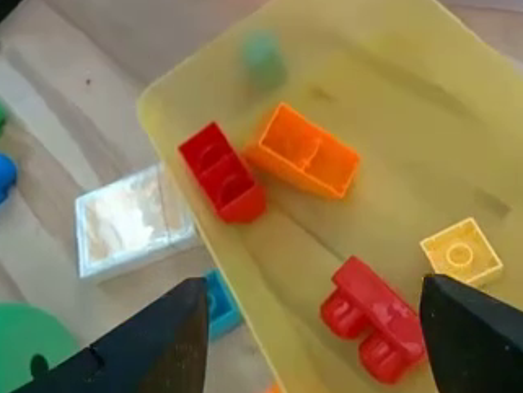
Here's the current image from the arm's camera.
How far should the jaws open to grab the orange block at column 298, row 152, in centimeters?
roughly 3.9 cm
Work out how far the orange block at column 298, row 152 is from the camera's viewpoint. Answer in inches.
roughly 13.0 in
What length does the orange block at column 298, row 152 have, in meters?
roughly 0.062 m
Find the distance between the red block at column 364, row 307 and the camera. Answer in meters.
roughly 0.280 m
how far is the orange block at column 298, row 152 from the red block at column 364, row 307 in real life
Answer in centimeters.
roughly 10.6 cm
